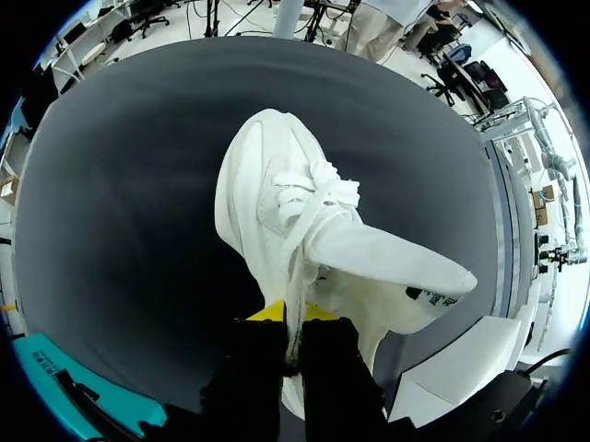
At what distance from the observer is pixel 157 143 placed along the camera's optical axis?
0.198 meters

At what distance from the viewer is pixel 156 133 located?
198 mm

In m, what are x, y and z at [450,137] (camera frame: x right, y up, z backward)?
(0.420, 0.236, -0.352)

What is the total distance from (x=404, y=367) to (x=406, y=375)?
1.6 cm

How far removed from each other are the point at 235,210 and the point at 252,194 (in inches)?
0.70

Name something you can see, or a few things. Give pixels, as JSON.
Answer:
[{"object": "shoe", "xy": [272, 197]}]

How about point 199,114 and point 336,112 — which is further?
point 336,112

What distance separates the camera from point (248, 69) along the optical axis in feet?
0.798

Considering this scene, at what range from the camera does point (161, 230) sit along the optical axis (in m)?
0.187

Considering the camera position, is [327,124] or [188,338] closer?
[188,338]

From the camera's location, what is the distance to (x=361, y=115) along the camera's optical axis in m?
0.274

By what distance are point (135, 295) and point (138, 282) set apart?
0.059 ft

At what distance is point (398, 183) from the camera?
10.57 inches

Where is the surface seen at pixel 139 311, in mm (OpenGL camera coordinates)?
(-187, -105, -164)

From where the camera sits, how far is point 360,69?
0.305 meters

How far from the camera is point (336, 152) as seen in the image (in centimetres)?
24.9

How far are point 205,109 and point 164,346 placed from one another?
0.319 m

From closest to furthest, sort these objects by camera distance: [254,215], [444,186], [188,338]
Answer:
1. [254,215]
2. [188,338]
3. [444,186]
